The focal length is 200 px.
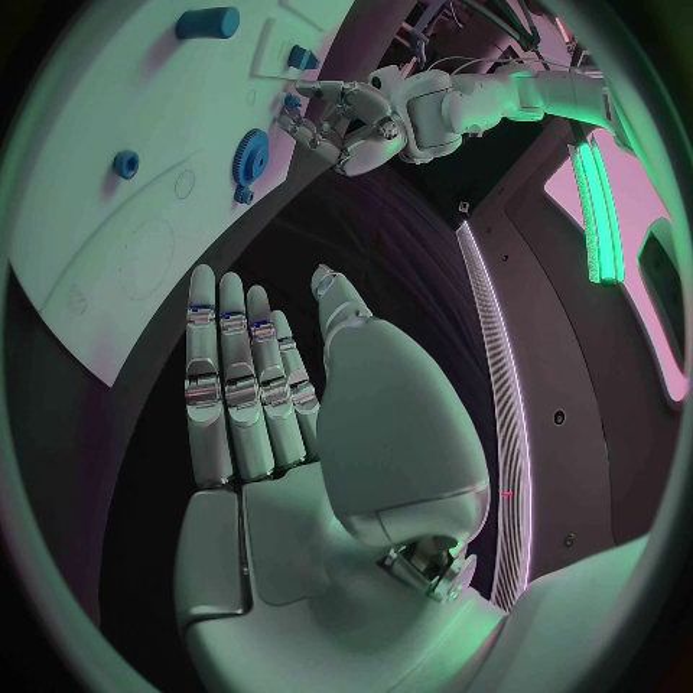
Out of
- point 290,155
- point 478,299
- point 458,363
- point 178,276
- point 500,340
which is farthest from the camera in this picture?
point 478,299

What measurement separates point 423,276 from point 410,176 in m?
1.668

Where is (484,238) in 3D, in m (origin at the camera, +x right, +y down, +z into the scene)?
(1.893, -1.136, 2.037)

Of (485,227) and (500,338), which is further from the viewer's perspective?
(485,227)

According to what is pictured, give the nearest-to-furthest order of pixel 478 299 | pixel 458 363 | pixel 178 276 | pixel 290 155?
pixel 178 276
pixel 290 155
pixel 458 363
pixel 478 299

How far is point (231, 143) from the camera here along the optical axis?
14.4cm

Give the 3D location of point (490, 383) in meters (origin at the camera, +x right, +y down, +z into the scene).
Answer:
(1.352, 0.277, 1.465)

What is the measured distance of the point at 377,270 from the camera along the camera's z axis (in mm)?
951

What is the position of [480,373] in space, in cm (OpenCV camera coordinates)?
(114.0, 18.4, 136.8)

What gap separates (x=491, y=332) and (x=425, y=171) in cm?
183.2

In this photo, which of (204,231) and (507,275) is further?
(507,275)

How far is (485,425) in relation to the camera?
1.178 m

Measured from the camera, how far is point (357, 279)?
0.831 metres

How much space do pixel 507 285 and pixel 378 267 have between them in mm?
1724

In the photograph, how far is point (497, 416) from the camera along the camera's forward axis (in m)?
1.324

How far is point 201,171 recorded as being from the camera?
12.8 centimetres

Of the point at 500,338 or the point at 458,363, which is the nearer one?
the point at 458,363

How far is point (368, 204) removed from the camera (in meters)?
1.184

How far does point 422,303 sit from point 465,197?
228.8 cm

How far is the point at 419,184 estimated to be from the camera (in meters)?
2.170

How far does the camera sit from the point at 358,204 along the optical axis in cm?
109.7

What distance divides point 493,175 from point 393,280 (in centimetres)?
266.4

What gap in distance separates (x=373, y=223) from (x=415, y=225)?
69.9 cm
